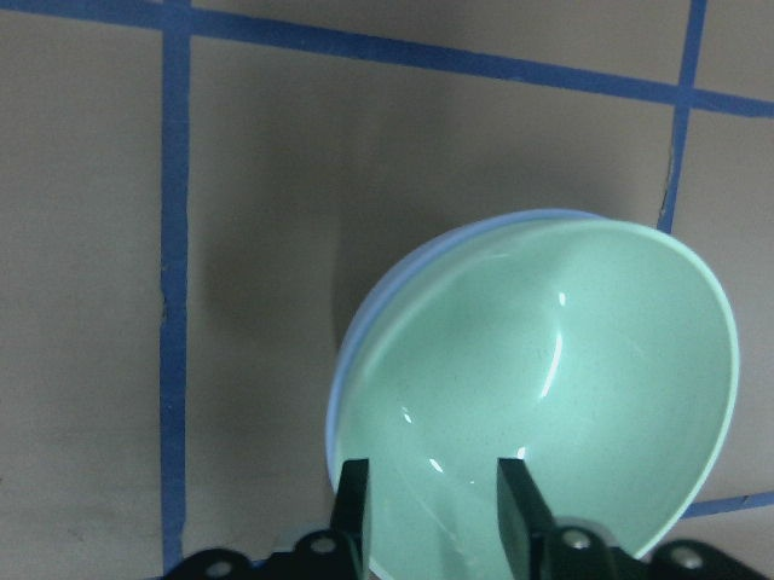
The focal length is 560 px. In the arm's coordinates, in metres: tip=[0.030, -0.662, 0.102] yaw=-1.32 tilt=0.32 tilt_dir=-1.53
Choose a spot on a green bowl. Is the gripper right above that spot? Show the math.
Green bowl: pixel (562, 341)
Spot straight below the gripper: (365, 401)
Error right in the image ≈ 0.098 m
Error up in the image ≈ 0.014 m
Image right, in the arm's axes = (cos(yaw), sin(yaw)) = (cos(-1.32), sin(-1.32)) = (0.248, -0.969)
Image up, in the arm's axes = (-sin(yaw), cos(yaw)) = (0.969, 0.248)
Move = error right × image right + error up × image up = 0.098 × (0.248, -0.969) + 0.014 × (0.969, 0.248) = (0.038, -0.091) m
Target = tip + move = (0.030, -0.662) + (0.038, -0.091) = (0.068, -0.753) m
Distance to move = √(0.038² + (-0.091)²) = 0.099 m
Lined up (within 0.02 m)? 0.099 ≥ 0.02, so no
